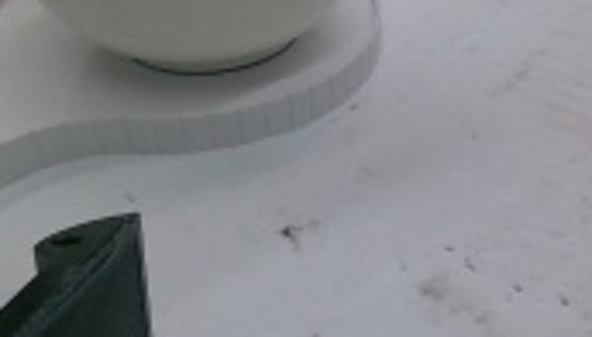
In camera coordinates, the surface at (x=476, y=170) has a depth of 270 millimeters.
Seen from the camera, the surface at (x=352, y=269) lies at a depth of 230 millimeters.
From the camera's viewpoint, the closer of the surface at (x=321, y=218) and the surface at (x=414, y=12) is the surface at (x=321, y=218).
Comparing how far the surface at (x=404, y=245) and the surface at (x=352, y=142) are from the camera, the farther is the surface at (x=352, y=142).
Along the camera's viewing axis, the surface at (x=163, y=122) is 276 millimeters out.
